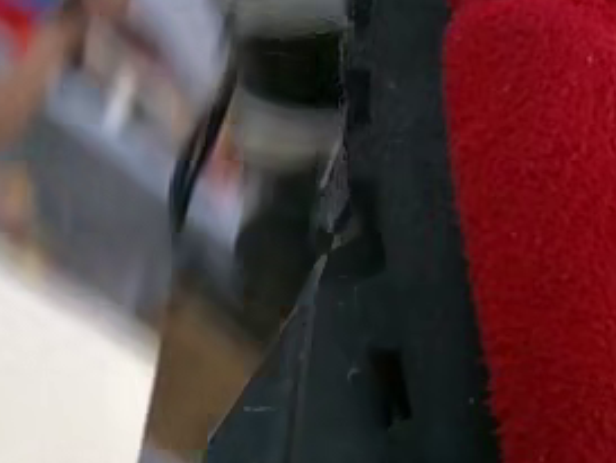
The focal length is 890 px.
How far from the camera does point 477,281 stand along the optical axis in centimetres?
6.0

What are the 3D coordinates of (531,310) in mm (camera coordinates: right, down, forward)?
(15, 5, 57)

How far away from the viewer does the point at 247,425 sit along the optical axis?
71 mm

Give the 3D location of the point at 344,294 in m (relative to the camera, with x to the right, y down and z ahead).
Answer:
(0.003, 0.005, 0.073)

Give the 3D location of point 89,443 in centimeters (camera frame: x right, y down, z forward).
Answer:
(-12.9, 12.6, 54.9)

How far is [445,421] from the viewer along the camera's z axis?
0.06 m

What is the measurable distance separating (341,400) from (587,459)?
0.02m

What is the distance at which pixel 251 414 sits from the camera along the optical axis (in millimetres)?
72

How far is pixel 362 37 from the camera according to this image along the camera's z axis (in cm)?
7.6

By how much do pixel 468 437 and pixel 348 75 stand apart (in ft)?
0.10

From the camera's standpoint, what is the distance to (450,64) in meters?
0.06

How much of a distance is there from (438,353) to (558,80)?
0.02 m

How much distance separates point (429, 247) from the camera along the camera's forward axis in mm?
67

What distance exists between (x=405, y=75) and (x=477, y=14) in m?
0.01

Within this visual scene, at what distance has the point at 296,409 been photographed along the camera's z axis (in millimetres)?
67

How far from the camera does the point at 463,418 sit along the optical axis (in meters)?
0.06
